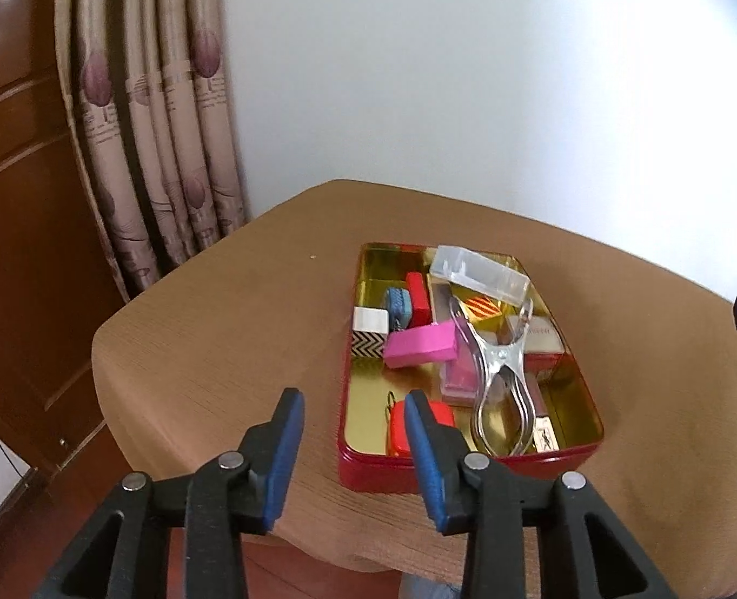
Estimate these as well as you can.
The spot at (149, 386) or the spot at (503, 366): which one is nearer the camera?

The spot at (503, 366)

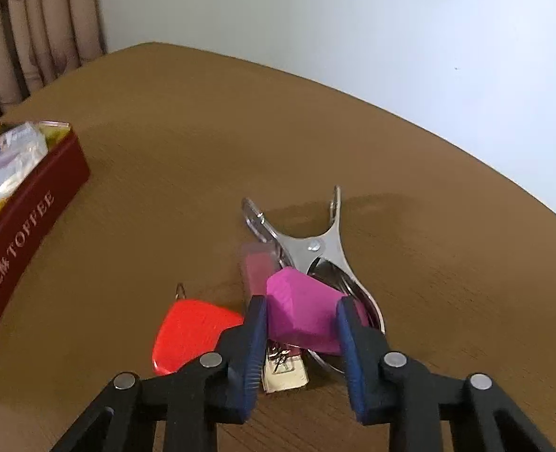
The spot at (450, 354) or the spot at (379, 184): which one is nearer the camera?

The spot at (450, 354)

